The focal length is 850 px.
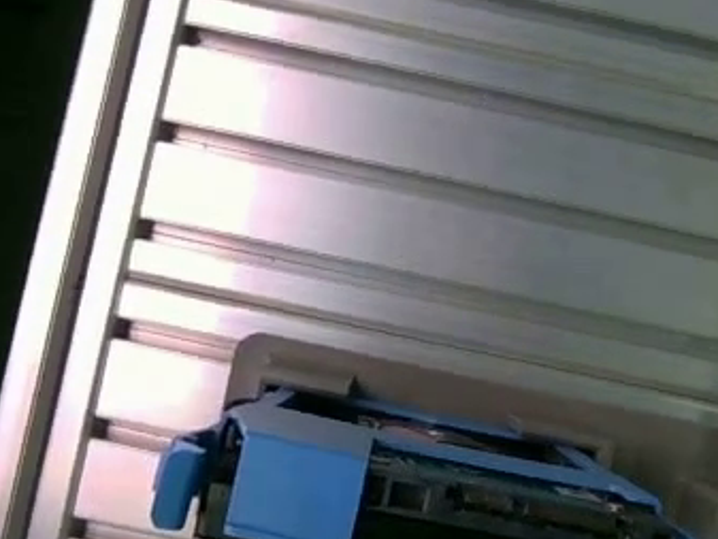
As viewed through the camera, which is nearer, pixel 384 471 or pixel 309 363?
pixel 384 471

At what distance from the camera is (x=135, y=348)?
1.104 feet

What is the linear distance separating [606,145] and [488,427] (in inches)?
4.77

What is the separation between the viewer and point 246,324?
33.5 centimetres

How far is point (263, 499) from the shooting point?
17.2 centimetres

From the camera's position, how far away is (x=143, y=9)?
34.7 centimetres

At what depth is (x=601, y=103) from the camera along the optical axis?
13.09 inches

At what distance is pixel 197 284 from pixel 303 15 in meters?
0.115

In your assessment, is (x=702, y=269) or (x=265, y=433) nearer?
(x=265, y=433)

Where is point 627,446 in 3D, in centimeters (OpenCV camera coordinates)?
(10.4, 6.8, 31.8)

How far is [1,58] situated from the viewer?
3.895 feet

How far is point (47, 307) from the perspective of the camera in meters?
0.337

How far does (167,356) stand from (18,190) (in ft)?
3.075

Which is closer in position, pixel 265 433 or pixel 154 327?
pixel 265 433

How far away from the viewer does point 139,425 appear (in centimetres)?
33.6

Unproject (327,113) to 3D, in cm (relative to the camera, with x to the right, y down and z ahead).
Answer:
(-1.2, -6.2, 33.8)

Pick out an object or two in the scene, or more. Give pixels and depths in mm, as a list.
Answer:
- disk [442, 497]: 176 mm

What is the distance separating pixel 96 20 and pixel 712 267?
0.866 feet
